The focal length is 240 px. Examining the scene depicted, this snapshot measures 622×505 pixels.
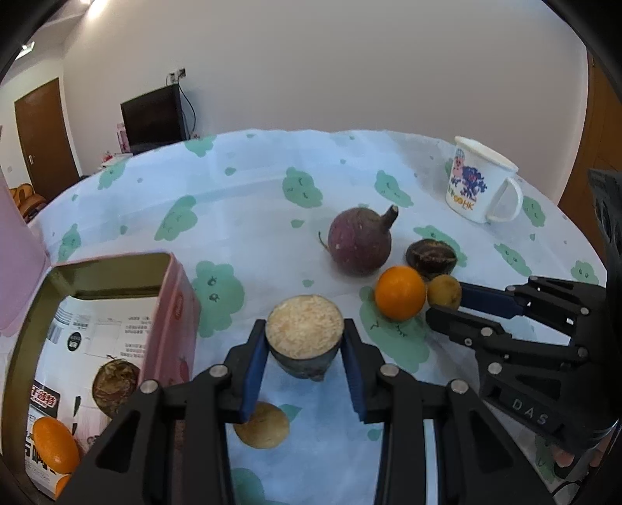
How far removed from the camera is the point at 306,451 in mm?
94

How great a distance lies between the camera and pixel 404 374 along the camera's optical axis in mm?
73

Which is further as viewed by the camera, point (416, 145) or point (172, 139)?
point (172, 139)

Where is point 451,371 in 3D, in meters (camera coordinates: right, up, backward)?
(0.096, -0.069, -0.124)

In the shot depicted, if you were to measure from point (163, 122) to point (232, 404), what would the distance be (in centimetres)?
183.2

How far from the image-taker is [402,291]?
0.459ft

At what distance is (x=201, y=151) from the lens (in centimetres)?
24.9

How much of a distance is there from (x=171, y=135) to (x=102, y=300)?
1.651 m

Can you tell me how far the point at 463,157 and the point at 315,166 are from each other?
193mm

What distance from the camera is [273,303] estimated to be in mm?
161

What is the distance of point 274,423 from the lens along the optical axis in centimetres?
9.0

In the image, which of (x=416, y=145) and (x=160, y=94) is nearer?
(x=416, y=145)

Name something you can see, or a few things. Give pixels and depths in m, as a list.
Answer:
- cut fruit [305, 330]: 0.102 m

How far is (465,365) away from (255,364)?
139mm

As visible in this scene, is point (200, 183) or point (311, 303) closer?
point (311, 303)

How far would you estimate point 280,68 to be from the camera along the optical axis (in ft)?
3.057

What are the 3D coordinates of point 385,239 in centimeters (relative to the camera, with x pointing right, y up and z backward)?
(5.8, 1.9, -16.2)

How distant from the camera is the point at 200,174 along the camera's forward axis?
0.814 ft
